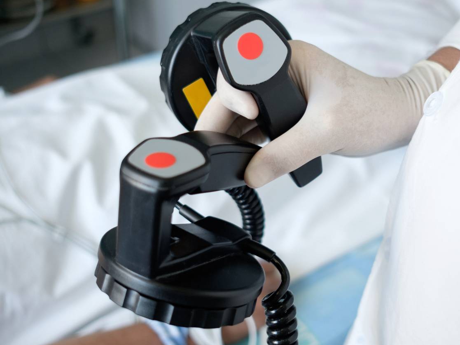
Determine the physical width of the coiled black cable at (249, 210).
approx. 1.7 cm
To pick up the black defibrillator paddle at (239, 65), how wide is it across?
approx. 9.4 cm
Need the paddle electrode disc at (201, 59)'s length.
approx. 9.0 cm
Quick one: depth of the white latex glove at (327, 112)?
approx. 55.1 cm
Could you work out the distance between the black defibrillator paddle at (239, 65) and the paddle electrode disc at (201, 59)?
approx. 5.9 cm
